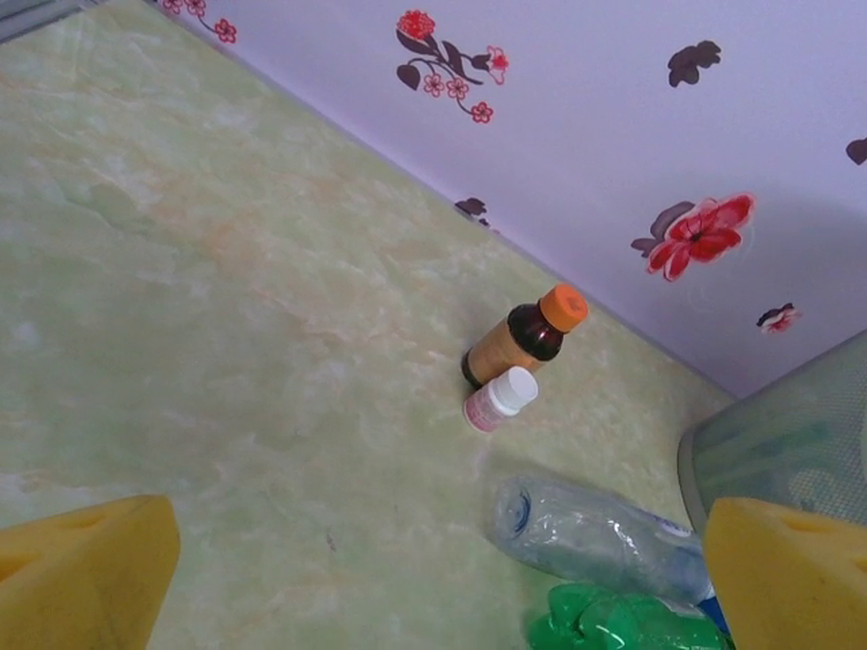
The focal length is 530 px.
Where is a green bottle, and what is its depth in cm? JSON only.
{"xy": [591, 616], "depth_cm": 27.9}
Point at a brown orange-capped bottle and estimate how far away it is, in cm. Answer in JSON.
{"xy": [524, 339], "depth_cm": 35.7}
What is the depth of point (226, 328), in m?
0.31
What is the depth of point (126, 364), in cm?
26.7
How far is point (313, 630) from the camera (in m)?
0.25
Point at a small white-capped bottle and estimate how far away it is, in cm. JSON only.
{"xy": [507, 393], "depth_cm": 35.0}
